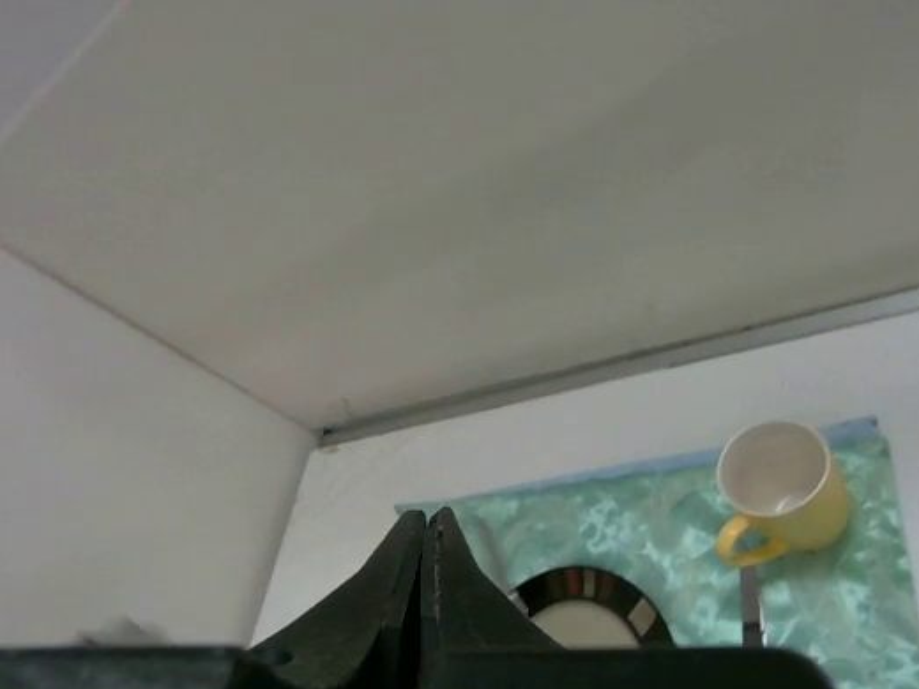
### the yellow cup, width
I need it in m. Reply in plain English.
I'd put it at 0.085 m.

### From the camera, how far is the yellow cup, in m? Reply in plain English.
0.542 m or so.

